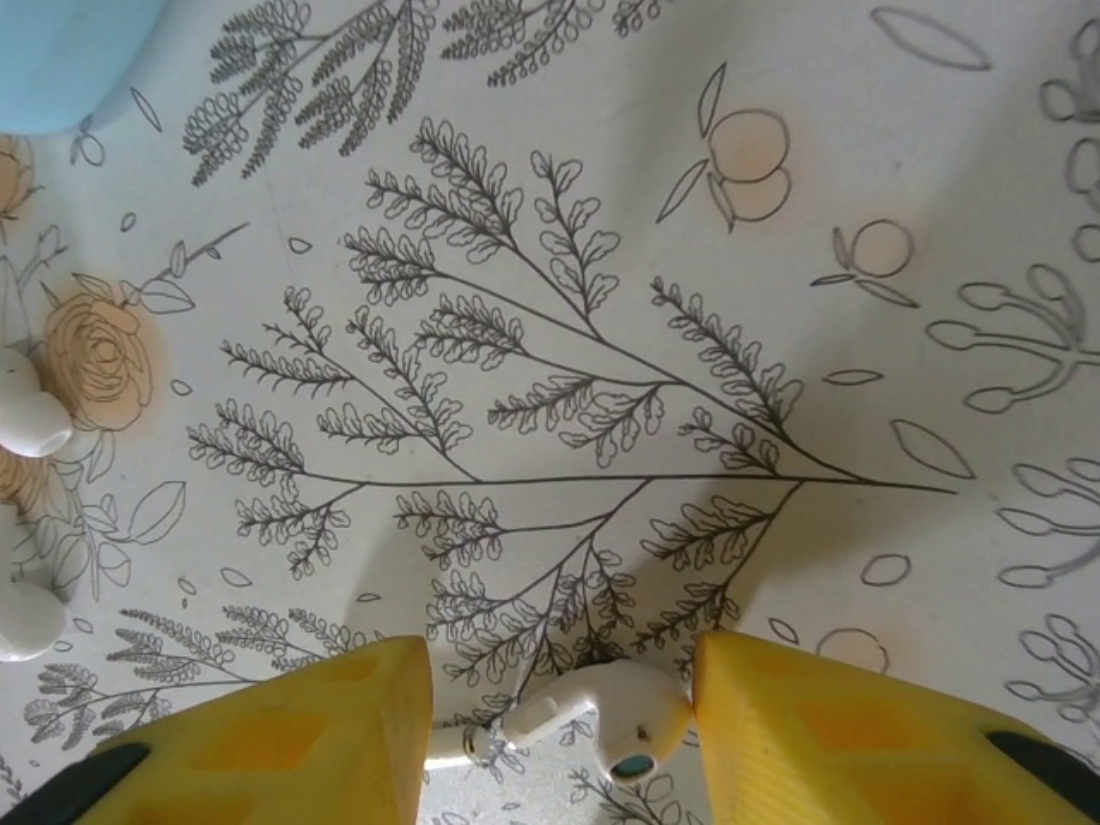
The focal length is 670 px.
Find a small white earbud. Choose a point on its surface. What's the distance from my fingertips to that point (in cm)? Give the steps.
Where the fingertips would meet: at (563, 667), depth ≈ 9.3 cm
Small white earbud: at (36, 425), depth ≈ 12.4 cm
Forward = object depth - fingertip depth = 12.4 - 9.3 = 3.1 cm
Right of the fingertips ≈ -9.8 cm
Down from the fingertips ≈ -3.3 cm
Total distance = √(forward² + right² + down²) = √(3.1² + (-9.8)² + (-3.3)²) = 10.8 cm
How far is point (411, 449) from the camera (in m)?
0.108
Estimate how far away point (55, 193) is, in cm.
12.0
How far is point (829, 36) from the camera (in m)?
0.077
